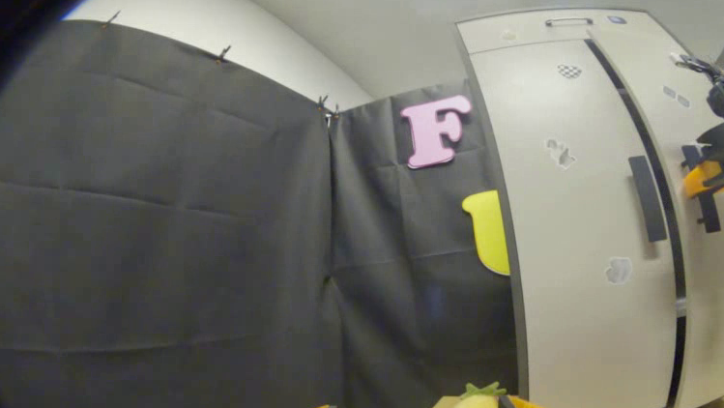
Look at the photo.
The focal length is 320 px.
does pixel (x=505, y=227) sit closer to the lens than pixel (x=324, y=250) does
A) No
B) Yes
-> B)
does pixel (x=543, y=218) sit closer to the lens than pixel (x=223, y=135) does
A) Yes
B) No
-> A)
does pixel (x=537, y=375) sit closer to the lens than pixel (x=303, y=41) does
A) No
B) Yes
-> B)
Give me the depth of pixel (x=416, y=283).
A) 1.878 m
B) 1.002 m
-> B)
Please estimate how far pixel (x=537, y=375) lies from pixel (x=324, y=250).
A) 0.883 m
B) 1.602 m
-> A)
